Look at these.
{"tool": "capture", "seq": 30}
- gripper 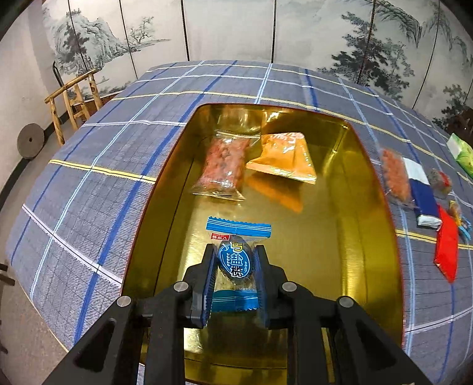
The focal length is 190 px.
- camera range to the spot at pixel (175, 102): 30.8 cm
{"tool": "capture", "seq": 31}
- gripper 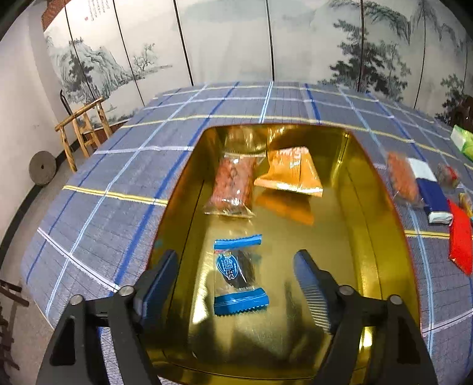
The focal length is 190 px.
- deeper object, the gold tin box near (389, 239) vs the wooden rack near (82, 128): the wooden rack
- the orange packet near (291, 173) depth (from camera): 17.8 cm
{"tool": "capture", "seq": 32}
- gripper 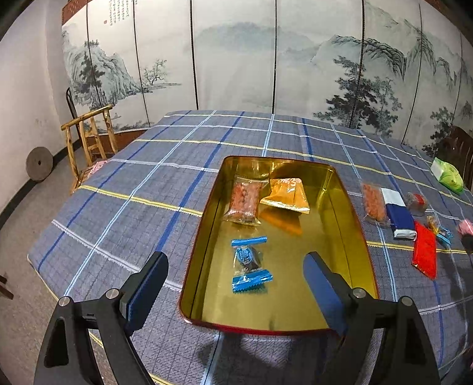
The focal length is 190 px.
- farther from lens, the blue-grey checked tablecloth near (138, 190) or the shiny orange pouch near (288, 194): the blue-grey checked tablecloth
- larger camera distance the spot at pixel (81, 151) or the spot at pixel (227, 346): the spot at pixel (81, 151)
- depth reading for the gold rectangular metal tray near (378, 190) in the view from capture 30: 12.6 cm
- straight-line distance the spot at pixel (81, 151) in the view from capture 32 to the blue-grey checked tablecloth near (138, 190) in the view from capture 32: 277.3 cm
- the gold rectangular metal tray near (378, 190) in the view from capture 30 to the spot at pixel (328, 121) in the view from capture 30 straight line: 10.3 cm
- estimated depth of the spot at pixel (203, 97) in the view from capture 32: 112.4 cm
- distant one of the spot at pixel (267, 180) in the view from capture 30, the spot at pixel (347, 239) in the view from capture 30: the spot at pixel (267, 180) in the view from capture 30
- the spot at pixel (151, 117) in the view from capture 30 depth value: 28.2 cm
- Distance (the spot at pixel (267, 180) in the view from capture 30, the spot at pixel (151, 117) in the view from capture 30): 22.7 cm
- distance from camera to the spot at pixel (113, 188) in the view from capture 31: 24.3 cm
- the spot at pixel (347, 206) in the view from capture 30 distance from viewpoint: 17.2 cm
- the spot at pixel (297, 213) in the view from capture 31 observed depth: 17.8 cm
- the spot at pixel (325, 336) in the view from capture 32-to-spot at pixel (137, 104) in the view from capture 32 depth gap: 114.0 cm
